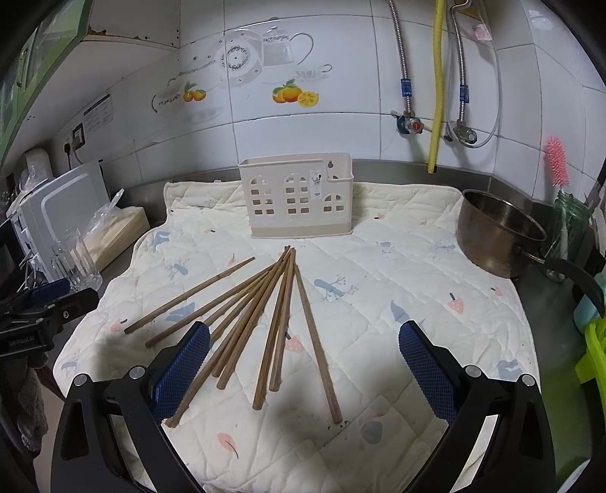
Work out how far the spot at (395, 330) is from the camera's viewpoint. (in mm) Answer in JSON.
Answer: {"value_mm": 240}
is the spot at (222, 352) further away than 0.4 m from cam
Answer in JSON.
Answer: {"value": false}
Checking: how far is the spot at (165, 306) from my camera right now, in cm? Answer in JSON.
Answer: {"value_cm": 29}
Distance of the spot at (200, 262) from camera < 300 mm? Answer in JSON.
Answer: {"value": false}
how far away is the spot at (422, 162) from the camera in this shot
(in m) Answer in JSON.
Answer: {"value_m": 0.46}
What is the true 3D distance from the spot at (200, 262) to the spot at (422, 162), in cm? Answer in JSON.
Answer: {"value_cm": 52}
